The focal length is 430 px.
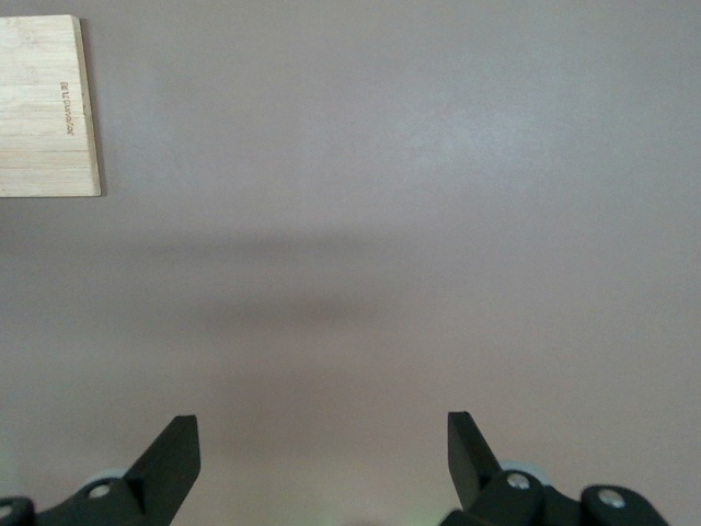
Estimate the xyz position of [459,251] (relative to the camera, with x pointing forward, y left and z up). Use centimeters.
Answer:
(58.3, -14.6, 1.8)

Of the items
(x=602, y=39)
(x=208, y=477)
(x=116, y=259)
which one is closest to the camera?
(x=602, y=39)

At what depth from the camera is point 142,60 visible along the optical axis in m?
0.570

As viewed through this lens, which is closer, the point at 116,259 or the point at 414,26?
the point at 414,26

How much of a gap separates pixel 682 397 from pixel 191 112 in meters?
0.796

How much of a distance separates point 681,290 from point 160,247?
732 millimetres

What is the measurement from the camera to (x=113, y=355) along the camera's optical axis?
667mm

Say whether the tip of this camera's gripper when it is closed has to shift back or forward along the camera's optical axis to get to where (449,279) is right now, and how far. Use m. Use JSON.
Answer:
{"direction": "forward", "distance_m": 0.428}

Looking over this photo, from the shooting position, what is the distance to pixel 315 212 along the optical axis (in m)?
0.591

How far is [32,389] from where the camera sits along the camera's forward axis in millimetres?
695

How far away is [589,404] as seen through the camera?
610 millimetres

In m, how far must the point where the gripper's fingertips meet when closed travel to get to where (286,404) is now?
0.525

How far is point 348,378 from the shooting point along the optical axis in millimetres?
637

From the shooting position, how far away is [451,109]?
547 millimetres

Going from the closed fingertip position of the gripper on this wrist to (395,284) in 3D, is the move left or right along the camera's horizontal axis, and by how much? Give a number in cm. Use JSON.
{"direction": "right", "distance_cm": 7.1}

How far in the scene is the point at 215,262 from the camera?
619 mm

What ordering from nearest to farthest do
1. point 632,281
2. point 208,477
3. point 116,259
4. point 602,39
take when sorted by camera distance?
1. point 602,39
2. point 632,281
3. point 116,259
4. point 208,477

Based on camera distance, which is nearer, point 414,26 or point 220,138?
point 414,26

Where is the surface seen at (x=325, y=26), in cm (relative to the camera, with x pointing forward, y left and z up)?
(54.0, 3.5, 30.5)

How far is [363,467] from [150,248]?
18.44 inches

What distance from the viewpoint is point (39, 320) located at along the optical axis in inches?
26.24

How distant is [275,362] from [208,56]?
44.0 cm

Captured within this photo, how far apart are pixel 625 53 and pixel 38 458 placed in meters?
1.076

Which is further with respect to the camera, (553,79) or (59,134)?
(59,134)

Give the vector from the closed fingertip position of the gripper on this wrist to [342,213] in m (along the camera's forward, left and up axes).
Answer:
(0.424, 0.004, 0.131)

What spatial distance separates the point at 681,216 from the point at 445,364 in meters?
0.367

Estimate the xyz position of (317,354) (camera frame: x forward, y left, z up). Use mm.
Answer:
(634, 54, -134)
